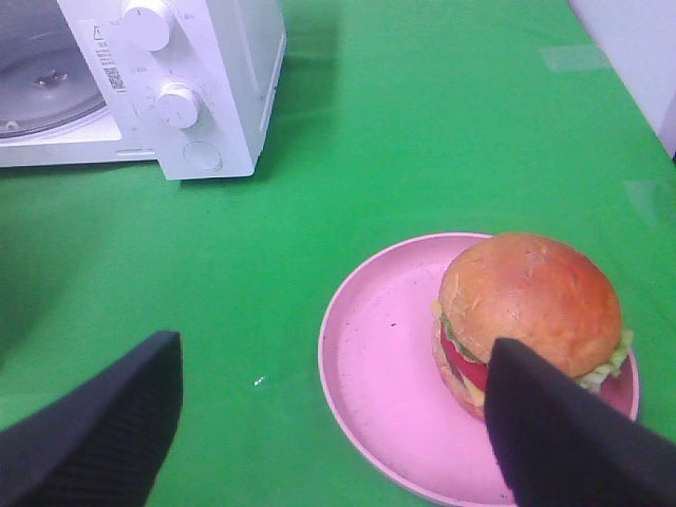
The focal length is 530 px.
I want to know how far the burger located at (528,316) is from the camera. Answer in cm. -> 27.2 centimetres
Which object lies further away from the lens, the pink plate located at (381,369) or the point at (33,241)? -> The point at (33,241)
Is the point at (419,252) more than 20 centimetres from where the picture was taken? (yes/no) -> Yes
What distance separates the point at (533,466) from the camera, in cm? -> 9.9 centimetres
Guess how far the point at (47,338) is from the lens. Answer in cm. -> 43.6 centimetres
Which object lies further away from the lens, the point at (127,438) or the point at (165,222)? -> The point at (165,222)
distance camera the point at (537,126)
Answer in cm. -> 55.5 centimetres
